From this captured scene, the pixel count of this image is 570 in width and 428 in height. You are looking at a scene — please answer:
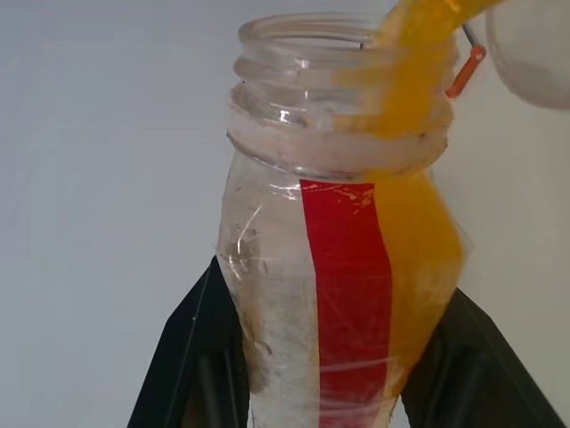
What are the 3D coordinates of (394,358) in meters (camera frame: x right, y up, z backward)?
(0.021, -0.026, -0.065)

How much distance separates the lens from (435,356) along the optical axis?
6.4 cm

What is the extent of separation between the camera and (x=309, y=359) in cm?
6.5

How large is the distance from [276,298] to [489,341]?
0.131 ft

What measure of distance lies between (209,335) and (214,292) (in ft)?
0.034

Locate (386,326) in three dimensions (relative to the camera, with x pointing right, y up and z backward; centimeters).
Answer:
(1.8, -2.0, -6.3)

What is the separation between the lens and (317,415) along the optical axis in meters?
0.071

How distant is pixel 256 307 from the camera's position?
0.064 metres

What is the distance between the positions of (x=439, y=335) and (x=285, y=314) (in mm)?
28

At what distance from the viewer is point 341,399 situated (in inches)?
2.70

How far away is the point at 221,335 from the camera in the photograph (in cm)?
6.1

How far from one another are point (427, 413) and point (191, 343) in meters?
0.046

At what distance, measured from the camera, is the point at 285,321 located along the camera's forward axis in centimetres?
6.3

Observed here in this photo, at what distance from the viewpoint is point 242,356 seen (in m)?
0.066
